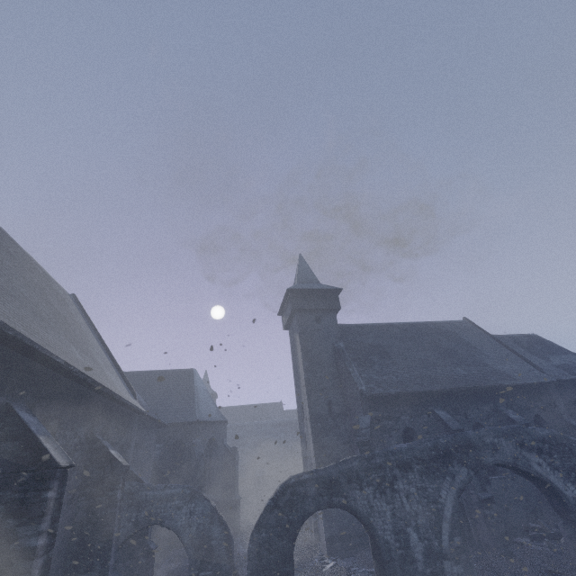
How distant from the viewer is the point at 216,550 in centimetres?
1022

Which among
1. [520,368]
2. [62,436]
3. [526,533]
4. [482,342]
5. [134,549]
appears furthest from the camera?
[482,342]

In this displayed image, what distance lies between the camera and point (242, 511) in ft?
90.7

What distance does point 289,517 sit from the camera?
999 cm

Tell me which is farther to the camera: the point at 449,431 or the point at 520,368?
the point at 520,368

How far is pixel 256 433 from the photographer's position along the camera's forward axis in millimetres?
38906

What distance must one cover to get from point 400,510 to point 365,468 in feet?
5.66

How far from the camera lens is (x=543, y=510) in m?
14.7

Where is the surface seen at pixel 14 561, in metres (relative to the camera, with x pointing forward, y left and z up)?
(4.68, 4.44, -4.44)

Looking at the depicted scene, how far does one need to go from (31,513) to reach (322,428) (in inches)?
575

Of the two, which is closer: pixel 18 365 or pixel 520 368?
pixel 18 365

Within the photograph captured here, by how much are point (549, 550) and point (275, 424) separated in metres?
32.2

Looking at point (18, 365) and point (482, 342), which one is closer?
point (18, 365)

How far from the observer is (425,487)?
10836 mm

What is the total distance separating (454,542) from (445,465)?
230 cm

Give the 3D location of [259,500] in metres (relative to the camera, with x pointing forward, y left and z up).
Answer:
(31.31, 3.08, -23.14)

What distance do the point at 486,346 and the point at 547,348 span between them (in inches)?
238

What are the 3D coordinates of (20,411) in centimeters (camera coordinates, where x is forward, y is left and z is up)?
(579, 538, -249)

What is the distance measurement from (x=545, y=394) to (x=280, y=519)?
1857 cm

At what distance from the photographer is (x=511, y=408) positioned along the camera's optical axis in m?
17.4

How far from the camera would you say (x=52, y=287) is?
1275cm

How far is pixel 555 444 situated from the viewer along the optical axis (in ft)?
39.3

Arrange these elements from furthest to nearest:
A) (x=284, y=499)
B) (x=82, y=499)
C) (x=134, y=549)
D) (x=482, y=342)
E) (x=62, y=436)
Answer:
(x=482, y=342) > (x=134, y=549) > (x=284, y=499) > (x=82, y=499) > (x=62, y=436)
